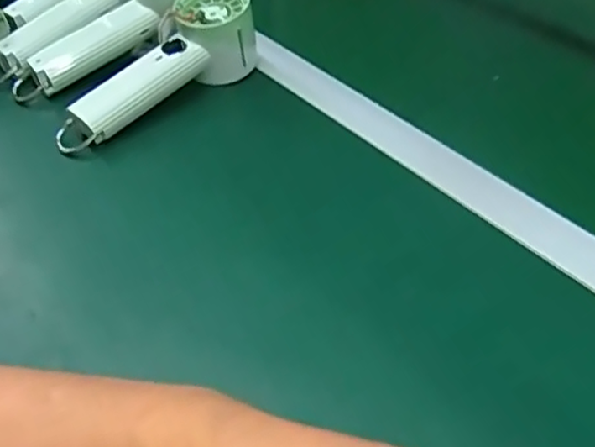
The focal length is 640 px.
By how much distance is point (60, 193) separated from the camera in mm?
451

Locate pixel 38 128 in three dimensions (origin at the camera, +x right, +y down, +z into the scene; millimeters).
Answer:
(-212, -77, 502)

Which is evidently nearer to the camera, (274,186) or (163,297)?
(163,297)

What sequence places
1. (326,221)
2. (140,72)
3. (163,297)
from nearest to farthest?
1. (163,297)
2. (326,221)
3. (140,72)

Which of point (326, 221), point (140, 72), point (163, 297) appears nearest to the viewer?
point (163, 297)

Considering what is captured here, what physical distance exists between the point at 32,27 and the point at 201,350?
36.0 cm

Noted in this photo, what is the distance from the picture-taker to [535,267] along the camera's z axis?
43.0cm

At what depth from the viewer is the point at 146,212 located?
0.436 m

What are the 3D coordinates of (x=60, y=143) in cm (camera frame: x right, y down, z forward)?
(-18.3, -6.2, 47.5)

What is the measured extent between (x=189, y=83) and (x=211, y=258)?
17.6cm

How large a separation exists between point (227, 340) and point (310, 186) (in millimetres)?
134

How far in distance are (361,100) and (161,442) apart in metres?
0.362

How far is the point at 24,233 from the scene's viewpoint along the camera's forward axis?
429 millimetres

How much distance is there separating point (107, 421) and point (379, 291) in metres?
0.229

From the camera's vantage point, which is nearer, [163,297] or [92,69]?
[163,297]

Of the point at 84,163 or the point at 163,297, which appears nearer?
the point at 163,297

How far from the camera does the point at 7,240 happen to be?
0.425m

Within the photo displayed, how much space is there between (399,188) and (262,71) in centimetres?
17.4

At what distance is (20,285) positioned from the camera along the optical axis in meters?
0.395

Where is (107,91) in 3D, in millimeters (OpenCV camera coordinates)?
(-151, -105, 497)

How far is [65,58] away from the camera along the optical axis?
21.53 inches

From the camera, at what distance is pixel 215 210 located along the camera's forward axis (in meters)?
0.446

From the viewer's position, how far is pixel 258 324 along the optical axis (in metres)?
0.414
